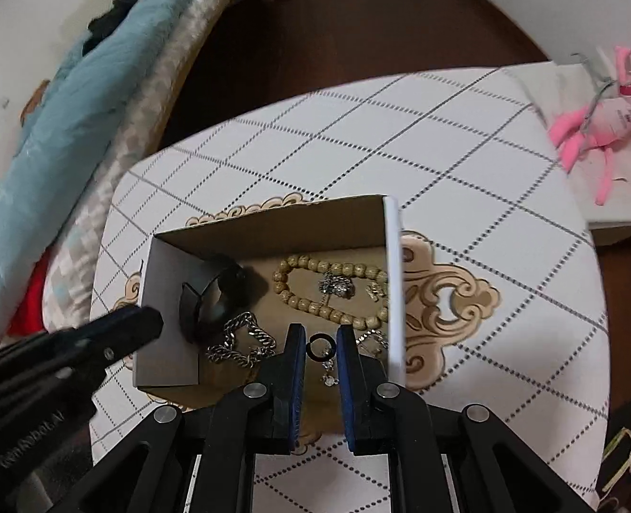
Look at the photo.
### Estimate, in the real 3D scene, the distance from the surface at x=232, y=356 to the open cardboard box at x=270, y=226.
approximately 114 mm

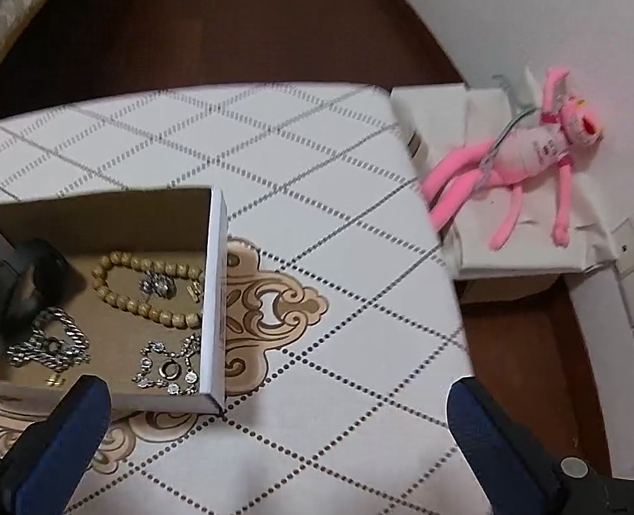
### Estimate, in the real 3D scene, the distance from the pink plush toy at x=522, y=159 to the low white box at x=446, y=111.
approximately 183 mm

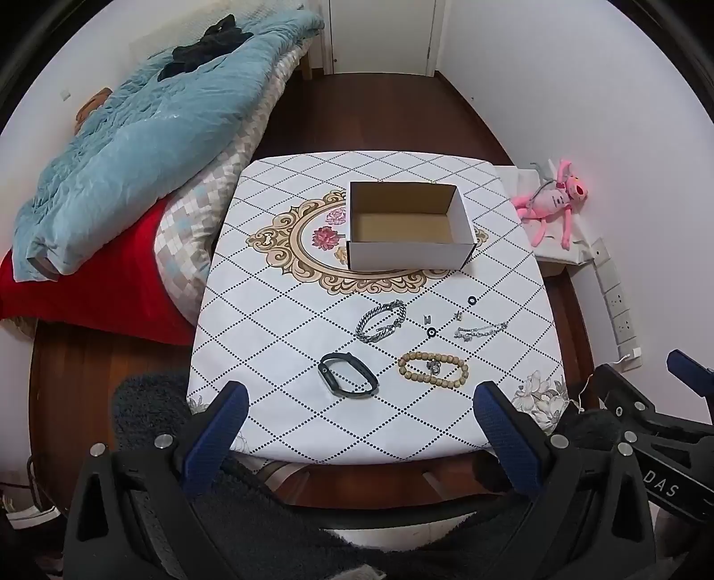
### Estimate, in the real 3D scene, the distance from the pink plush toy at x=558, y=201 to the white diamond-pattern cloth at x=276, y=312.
approximately 939 mm

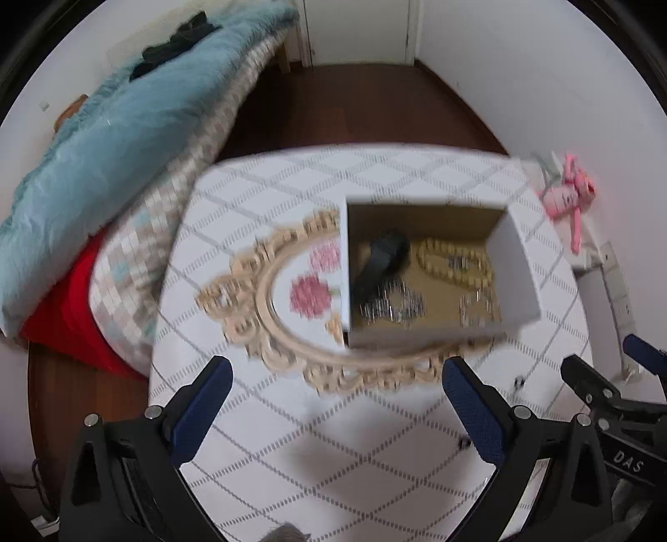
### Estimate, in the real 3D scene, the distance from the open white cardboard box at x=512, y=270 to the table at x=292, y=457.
approximately 286 mm

